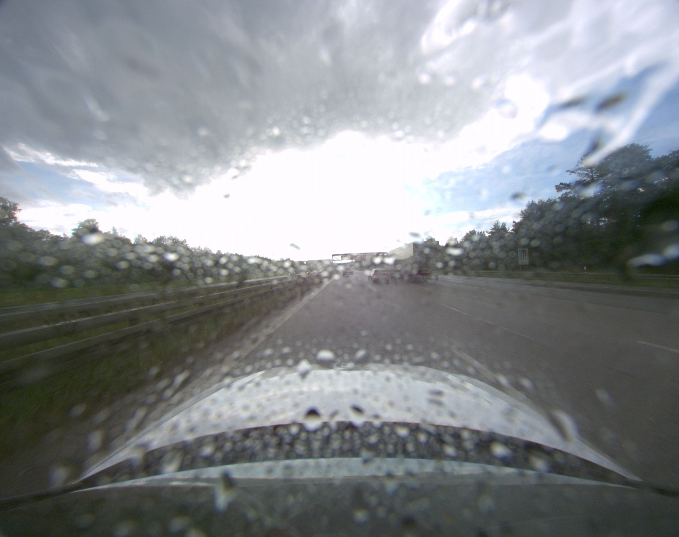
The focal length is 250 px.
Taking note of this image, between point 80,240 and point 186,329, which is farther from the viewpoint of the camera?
point 80,240

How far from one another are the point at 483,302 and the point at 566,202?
37567mm

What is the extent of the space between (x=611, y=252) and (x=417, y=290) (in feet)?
88.4

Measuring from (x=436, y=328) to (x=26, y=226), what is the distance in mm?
62456

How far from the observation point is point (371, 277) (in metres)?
24.8

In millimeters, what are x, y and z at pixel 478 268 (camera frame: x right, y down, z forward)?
(31796, 443, 60211)

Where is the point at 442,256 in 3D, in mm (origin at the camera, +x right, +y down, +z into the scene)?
(9069, -967, 23584)

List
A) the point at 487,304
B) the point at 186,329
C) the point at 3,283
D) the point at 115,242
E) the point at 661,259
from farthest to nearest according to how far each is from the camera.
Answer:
the point at 115,242 > the point at 3,283 > the point at 661,259 > the point at 487,304 > the point at 186,329

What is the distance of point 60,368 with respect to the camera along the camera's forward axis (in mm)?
2929

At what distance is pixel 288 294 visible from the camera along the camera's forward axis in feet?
44.2

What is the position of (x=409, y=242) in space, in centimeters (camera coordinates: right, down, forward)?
(608, -228, 2371)

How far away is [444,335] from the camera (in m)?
5.67

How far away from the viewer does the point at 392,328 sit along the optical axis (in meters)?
6.54

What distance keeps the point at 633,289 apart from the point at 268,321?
2089 cm

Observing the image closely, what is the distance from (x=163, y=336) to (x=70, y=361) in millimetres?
1450

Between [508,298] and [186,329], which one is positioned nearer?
[186,329]

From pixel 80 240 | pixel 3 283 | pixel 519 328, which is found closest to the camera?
pixel 519 328

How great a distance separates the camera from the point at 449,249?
23.3 metres

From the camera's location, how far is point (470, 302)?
1097 cm

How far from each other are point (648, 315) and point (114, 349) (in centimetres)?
1298

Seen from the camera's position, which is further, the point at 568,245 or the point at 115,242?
the point at 115,242

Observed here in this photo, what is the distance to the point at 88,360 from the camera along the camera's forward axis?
10.4ft

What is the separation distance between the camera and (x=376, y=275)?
81.2 ft
